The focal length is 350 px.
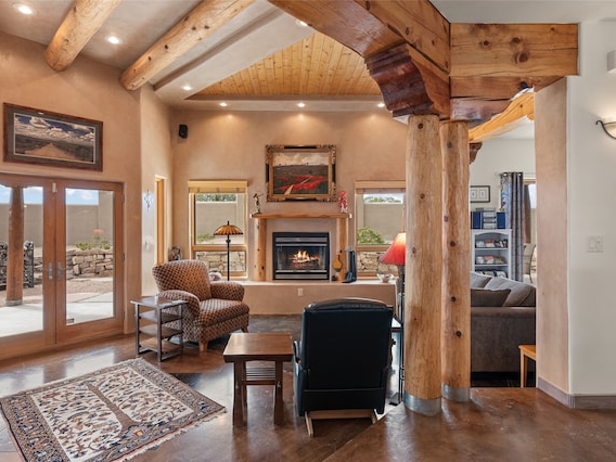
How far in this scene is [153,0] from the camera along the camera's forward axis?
3340 mm

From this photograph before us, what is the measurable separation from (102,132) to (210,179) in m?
1.85

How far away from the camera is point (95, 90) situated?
14.8ft

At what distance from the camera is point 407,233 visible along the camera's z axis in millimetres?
2549

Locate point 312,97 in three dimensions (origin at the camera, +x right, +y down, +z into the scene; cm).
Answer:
(8, -222, 587)

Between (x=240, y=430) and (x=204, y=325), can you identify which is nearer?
(x=240, y=430)

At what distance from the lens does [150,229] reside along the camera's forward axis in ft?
17.0

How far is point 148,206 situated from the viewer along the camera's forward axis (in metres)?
5.10

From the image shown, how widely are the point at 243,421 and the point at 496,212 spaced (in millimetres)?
5998

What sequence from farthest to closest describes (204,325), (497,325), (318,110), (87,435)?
(318,110) > (204,325) > (497,325) > (87,435)

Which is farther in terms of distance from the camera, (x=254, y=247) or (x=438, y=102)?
(x=254, y=247)

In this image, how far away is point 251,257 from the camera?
6189mm

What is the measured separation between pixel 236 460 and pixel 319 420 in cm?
69

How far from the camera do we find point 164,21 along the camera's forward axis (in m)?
3.69

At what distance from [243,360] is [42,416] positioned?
5.17ft

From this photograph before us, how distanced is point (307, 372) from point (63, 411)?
194cm

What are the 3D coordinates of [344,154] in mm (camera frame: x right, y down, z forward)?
(629, -1329, 6165)

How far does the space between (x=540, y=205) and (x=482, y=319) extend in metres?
1.21

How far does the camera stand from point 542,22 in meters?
2.60

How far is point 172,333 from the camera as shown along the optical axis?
13.4 ft

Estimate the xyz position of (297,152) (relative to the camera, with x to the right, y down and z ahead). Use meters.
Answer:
(-0.18, -1.36, 6.12)

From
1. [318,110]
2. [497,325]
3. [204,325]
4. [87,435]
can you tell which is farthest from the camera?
[318,110]

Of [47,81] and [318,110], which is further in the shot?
[318,110]
